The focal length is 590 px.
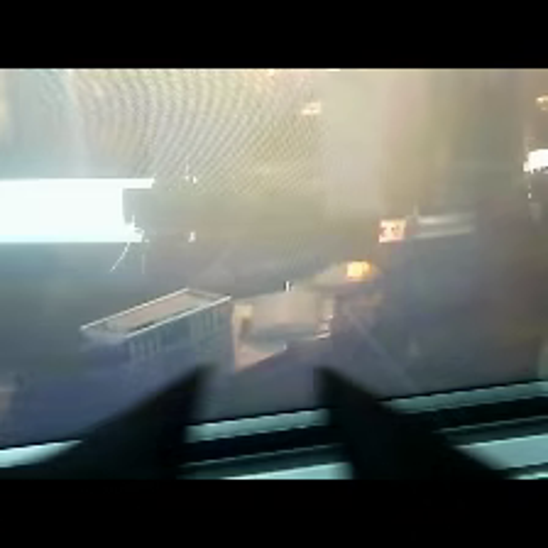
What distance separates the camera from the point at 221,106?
1.092ft

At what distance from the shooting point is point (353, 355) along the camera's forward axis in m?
0.399

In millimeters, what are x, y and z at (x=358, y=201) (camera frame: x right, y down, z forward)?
(63, -50, 362)

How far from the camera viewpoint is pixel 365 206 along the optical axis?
1.195 feet

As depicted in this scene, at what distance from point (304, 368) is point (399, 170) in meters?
0.143

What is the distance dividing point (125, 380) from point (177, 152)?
0.493 feet

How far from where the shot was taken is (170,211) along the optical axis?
349 mm

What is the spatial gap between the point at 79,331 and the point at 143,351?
41 mm

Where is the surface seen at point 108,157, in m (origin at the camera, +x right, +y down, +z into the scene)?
(-0.083, -0.072, 0.334)

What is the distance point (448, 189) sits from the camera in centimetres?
36.8

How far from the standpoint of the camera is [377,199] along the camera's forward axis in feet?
1.193

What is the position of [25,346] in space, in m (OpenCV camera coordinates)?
(-0.143, 0.039, 0.365)

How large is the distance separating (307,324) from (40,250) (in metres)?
0.172

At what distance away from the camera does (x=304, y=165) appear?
0.350m

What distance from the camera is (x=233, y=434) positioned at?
406 millimetres

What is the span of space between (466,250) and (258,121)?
0.161 m

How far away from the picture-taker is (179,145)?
33.7 cm

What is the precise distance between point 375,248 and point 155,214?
139mm
